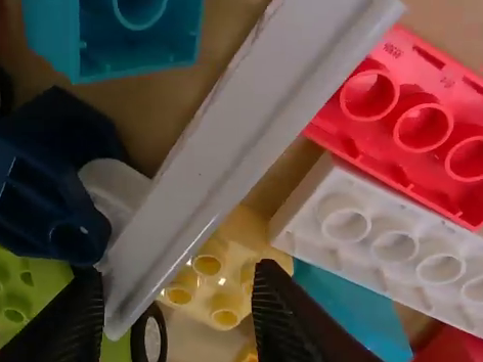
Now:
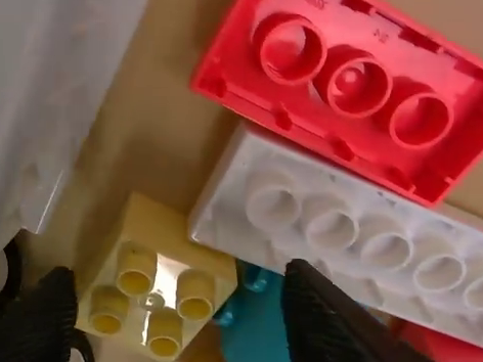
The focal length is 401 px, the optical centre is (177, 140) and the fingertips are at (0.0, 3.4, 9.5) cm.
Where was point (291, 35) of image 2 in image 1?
[366, 78]
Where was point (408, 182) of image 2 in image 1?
[456, 207]
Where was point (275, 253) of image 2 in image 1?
[341, 259]
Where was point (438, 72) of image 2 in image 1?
out of view
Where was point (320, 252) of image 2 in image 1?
[380, 262]
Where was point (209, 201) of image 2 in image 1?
[292, 217]
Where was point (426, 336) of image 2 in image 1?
[465, 341]
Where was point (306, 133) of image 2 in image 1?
[372, 161]
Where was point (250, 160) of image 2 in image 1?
[333, 187]
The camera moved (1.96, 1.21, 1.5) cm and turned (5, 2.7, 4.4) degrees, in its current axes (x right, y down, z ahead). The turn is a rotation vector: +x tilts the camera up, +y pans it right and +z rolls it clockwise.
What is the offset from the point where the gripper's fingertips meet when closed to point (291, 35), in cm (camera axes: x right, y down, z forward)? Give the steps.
Same point in image 1: (366, 78)
Lens distortion: small
Corrected for the turn = (366, 78) rotated by (-5, -2.7, -4.4) degrees = (338, 101)
Parallax in y = 101 - 35 = 66 px
Pixels from centre = 101 - 140 = -39 px
Depth = (focal length × move down - pixels from centre × move ahead) / parallax = (401 × 1.21 - (-39) × 1.5) / 66 = (485.21 - (-58.5)) / 66 = 543.71 / 66 = 8.2 cm
Right of the camera = (x - centre x) × depth / focal length = (291 - 177) × 8.2 / 401 = 2.3 cm
Down from the camera = (y - centre y) × depth / focal length = (35 - 140) × 8.2 / 401 = -2.1 cm
From the fingertips = (right, down, depth) - fingertips = (2.3, -2.1, 8.2) - (0.0, 3.4, 9.5) = (2.3, -5.5, -1.3) cm
Between the fingers? no
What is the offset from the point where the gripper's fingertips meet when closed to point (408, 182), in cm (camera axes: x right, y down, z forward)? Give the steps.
Same point in image 1: (456, 207)
Lens distortion: small
Corrected for the turn = (456, 207) rotated by (-5, -2.7, -4.4) degrees = (438, 220)
Parallax in y = 220 - 182 = 38 px
Pixels from centre = 220 - 140 = 80 px
Depth = (focal length × move down - pixels from centre × move ahead) / parallax = (401 × 1.21 - 80 × 1.5) / 38 = (485.21 - 120) / 38 = 365.21 / 38 = 9.6 cm
Right of the camera = (x - centre x) × depth / focal length = (408 - 177) × 9.6 / 401 = 5.5 cm
Down from the camera = (y - centre y) × depth / focal length = (182 - 140) × 9.6 / 401 = 1.0 cm
From the fingertips = (right, down, depth) - fingertips = (5.5, 1.0, 9.6) - (0.0, 3.4, 9.5) = (5.5, -2.4, 0.1) cm
Between the fingers? no
